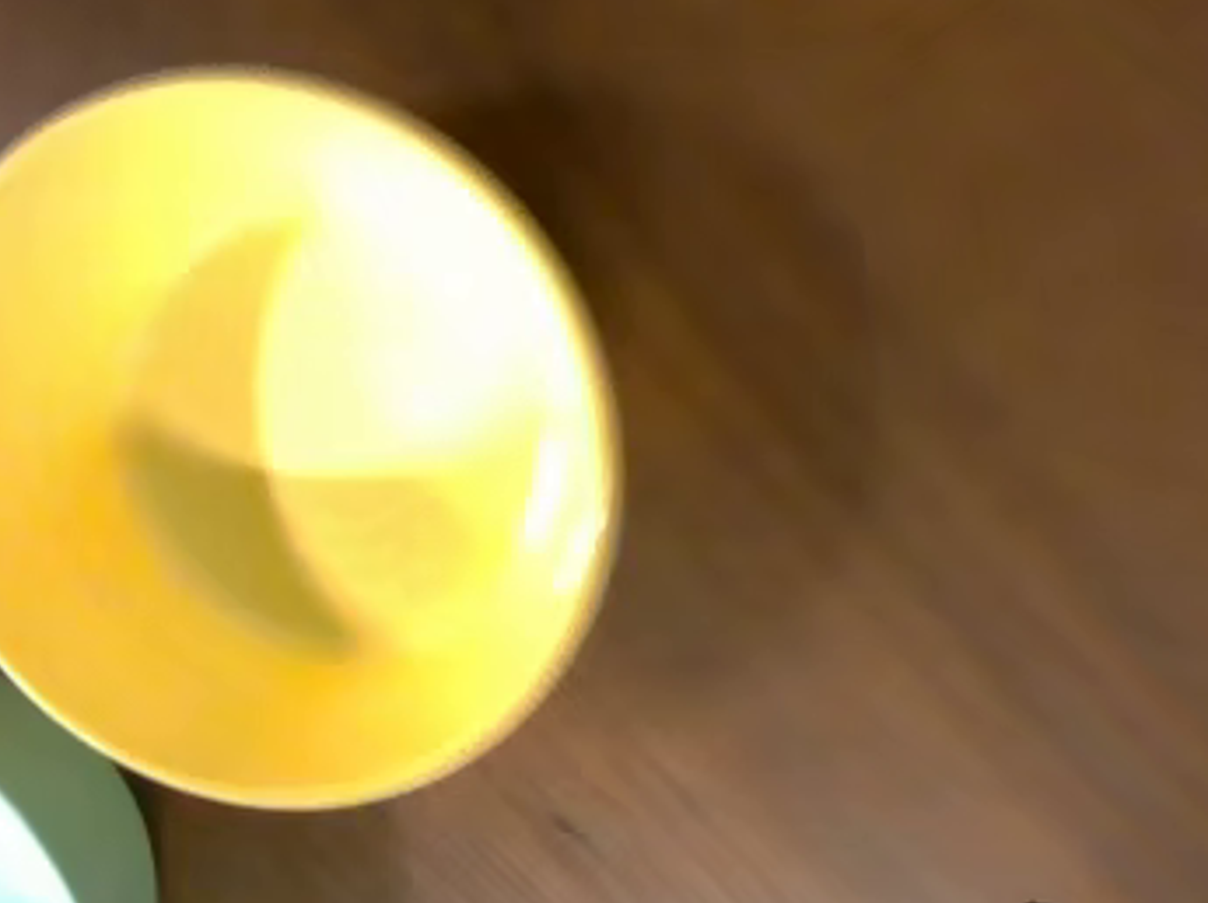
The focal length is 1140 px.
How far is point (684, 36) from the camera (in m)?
0.211
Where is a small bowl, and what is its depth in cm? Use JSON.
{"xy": [267, 474], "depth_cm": 23.5}
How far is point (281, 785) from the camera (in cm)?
20.2
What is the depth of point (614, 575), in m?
0.236
